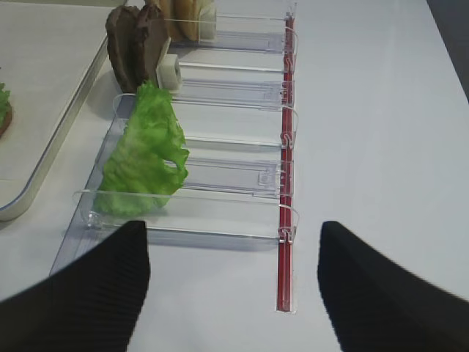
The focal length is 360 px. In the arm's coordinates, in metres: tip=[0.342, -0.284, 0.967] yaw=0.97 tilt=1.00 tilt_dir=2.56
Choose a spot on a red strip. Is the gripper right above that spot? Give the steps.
Red strip: at (283, 284)
Spot straight below the gripper: (239, 335)
Error right in the picture ≈ 0.036 m
Error up in the picture ≈ 0.037 m
Picture right, in the arm's axes = (cos(yaw), sin(yaw)) = (cos(0.97), sin(0.97)) = (0.565, 0.825)
Picture up, in the arm's axes = (-sin(yaw), cos(yaw)) = (-0.825, 0.565)
Move = error right * picture right + error up * picture up = 0.036 * (0.565, 0.825) + 0.037 * (-0.825, 0.565) = (-0.010, 0.051) m
Goal = tip + move = (0.342, -0.284) + (-0.010, 0.051) = (0.332, -0.233) m
Distance to move = sqrt((-0.010)^2 + 0.051^2) = 0.052 m
Lined up (within 0.02 m)? 0.052 >= 0.02, so no
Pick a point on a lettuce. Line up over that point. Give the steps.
Lettuce: at (152, 141)
Spot straight below the gripper: (239, 335)
Error right in the picture ≈ -0.068 m
Error up in the picture ≈ 0.127 m
Picture right, in the arm's axes = (cos(yaw), sin(yaw)) = (cos(0.97), sin(0.97)) = (0.565, 0.825)
Picture up, in the arm's axes = (-sin(yaw), cos(yaw)) = (-0.825, 0.565)
Move = error right * picture right + error up * picture up = -0.068 * (0.565, 0.825) + 0.127 * (-0.825, 0.565) = (-0.143, 0.016) m
Goal = tip + move = (0.342, -0.284) + (-0.143, 0.016) = (0.199, -0.268) m
Distance to move = sqrt((-0.143)^2 + 0.016^2) = 0.144 m
Already lined up (within 0.02 m)? 0.144 >= 0.02, so no
